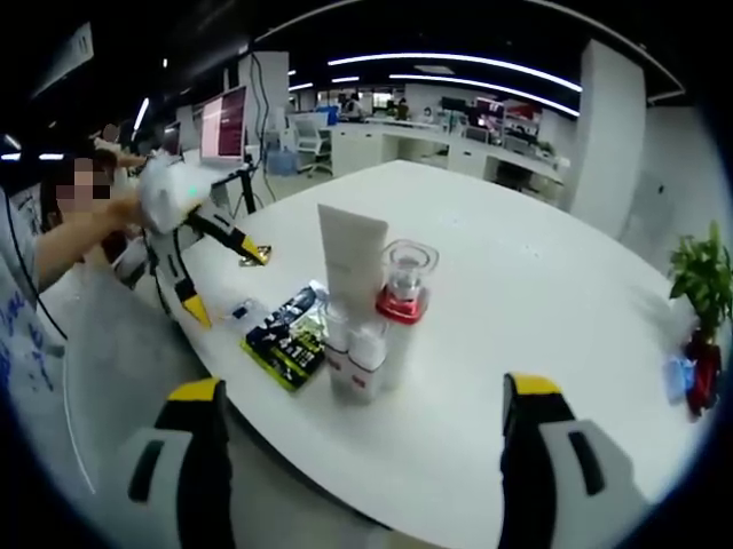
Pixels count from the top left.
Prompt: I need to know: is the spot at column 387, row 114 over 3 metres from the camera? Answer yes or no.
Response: yes

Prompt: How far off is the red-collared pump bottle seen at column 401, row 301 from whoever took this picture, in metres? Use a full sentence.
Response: Looking through the camera, the red-collared pump bottle seen at column 401, row 301 is about 0.18 metres away.

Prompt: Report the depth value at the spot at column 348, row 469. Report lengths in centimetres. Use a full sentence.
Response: From where the picture was taken, the spot at column 348, row 469 is about 18 centimetres away.

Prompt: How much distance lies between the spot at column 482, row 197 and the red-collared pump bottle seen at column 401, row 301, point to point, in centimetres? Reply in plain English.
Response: Straight-line distance, the spot at column 482, row 197 to the red-collared pump bottle seen at column 401, row 301: 76 centimetres.

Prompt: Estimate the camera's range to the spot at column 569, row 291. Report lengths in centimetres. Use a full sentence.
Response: The camera is separated from the spot at column 569, row 291 by 37 centimetres.

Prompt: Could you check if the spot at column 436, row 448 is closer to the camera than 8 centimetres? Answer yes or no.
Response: no

